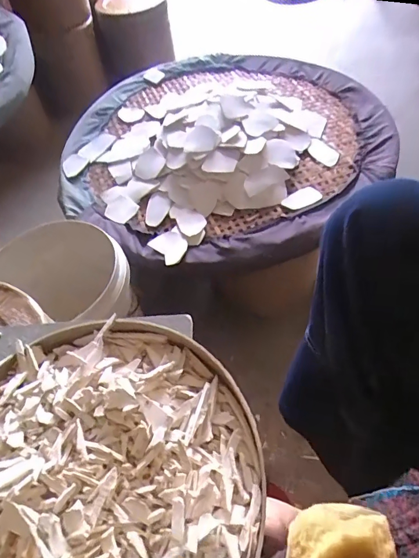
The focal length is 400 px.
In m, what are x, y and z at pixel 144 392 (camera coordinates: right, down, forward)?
(-0.063, 0.109, 0.381)

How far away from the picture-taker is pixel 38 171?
5.757ft

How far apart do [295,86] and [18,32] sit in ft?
2.371

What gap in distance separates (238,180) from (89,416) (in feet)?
2.082

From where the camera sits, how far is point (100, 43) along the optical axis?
1806 mm

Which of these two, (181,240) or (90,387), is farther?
(181,240)

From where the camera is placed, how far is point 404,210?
0.338m

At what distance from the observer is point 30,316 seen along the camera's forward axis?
49.9 centimetres

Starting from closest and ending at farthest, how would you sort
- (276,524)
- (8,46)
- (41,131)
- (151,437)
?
1. (151,437)
2. (276,524)
3. (8,46)
4. (41,131)

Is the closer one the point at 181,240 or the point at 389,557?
the point at 389,557

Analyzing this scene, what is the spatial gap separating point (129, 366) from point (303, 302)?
0.632 m

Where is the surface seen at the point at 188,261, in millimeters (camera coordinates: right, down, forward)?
(-44, -35, 824)

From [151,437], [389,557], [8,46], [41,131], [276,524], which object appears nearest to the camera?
[389,557]

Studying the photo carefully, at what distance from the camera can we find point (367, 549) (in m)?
0.203

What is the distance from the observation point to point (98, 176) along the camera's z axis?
1038 millimetres

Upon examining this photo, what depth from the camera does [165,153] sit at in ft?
3.146

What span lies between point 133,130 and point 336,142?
54.2 cm

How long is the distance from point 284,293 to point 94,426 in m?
0.640

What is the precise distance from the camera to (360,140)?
912 mm

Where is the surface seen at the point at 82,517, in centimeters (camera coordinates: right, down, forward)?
(-10.3, 19.3, 32.2)

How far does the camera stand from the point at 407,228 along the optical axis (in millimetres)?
343

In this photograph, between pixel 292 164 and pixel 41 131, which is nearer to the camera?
pixel 292 164

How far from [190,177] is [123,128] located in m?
0.347
